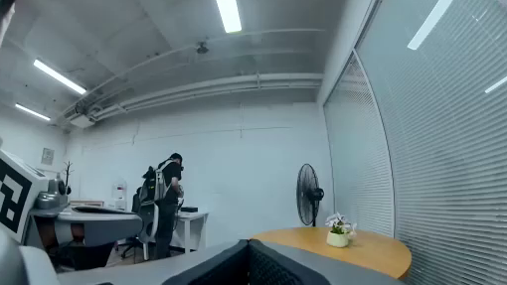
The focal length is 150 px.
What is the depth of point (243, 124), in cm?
258.1
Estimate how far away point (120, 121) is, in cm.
309.2
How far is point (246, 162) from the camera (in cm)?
242.5
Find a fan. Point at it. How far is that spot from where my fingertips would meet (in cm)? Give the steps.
Where the fingertips would meet: at (238, 235), depth ≈ 10.7 cm
Fan: at (310, 195), depth ≈ 178.6 cm
Ahead = object depth - fingertip depth = 178.6 - 10.7 = 167.9 cm
Right of the fingertips ≈ 79.9 cm
Down from the fingertips ≈ 32.6 cm
Distance = √(ahead² + right² + down²) = √(167.9² + 79.9² + 32.6²) = 188.8 cm
